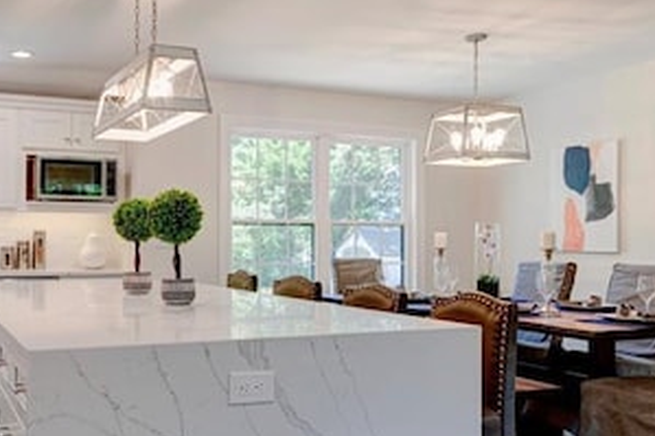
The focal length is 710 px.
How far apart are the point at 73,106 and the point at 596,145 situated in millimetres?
4116

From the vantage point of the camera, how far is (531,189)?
6677 mm

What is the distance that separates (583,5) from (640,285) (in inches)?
68.2

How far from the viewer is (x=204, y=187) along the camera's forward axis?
5.77 metres

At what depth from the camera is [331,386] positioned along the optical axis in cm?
190

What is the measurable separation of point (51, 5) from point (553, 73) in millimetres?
3909

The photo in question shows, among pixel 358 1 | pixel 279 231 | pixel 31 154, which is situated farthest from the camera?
pixel 279 231

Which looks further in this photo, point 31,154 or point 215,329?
point 31,154

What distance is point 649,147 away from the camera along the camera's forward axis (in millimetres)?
5638

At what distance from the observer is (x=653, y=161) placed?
221 inches

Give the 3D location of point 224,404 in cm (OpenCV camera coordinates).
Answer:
(-26, 46, 174)

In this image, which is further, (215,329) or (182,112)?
(182,112)

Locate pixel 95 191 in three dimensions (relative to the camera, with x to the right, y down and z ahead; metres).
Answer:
(-1.84, -0.21, 5.44)

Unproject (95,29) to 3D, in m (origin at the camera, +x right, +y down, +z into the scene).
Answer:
(-1.47, -1.19, 4.35)

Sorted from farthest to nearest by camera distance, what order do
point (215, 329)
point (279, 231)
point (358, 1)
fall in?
point (279, 231), point (358, 1), point (215, 329)

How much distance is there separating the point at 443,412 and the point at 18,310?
145 centimetres

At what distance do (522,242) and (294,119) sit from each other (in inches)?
90.6

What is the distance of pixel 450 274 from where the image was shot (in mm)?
4484

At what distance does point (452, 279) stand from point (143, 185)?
8.23 feet

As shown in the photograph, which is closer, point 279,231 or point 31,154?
point 31,154

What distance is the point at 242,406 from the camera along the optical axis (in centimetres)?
176

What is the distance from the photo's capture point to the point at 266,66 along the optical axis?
548cm

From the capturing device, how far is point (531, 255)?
260 inches
